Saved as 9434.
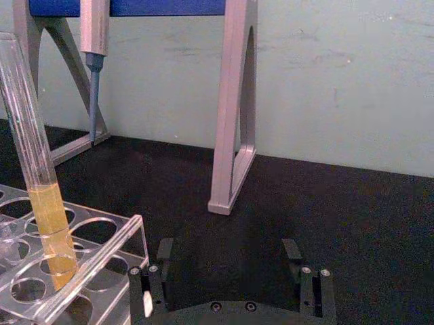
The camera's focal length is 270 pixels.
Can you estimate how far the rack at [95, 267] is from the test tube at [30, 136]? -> I'd say 8.5 centimeters.
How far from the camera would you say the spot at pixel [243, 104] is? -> Looks like 37.6 centimeters.
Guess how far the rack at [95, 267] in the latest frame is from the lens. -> Maybe 14.4 centimeters.
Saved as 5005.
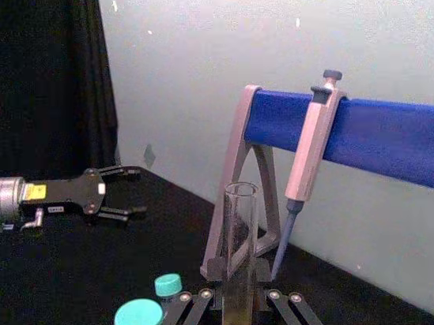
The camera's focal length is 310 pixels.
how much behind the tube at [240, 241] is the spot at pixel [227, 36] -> 44.6 centimeters farther.
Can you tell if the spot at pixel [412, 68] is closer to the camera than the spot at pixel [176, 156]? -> yep
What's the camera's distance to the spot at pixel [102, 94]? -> About 99.2 centimeters.
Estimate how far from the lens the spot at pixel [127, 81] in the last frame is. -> Around 92.1 centimeters.
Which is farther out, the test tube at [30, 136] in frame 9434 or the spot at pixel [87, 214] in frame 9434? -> Farther: the spot at pixel [87, 214] in frame 9434
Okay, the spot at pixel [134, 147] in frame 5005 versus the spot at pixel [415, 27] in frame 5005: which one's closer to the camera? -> The spot at pixel [415, 27] in frame 5005 is closest.
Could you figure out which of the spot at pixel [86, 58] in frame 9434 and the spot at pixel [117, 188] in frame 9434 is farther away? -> The spot at pixel [117, 188] in frame 9434, by depth.
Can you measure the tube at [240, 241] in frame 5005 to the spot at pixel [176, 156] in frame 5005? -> Roughly 67.7 centimeters.
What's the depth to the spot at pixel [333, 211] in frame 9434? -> Looks like 31.1 centimeters.
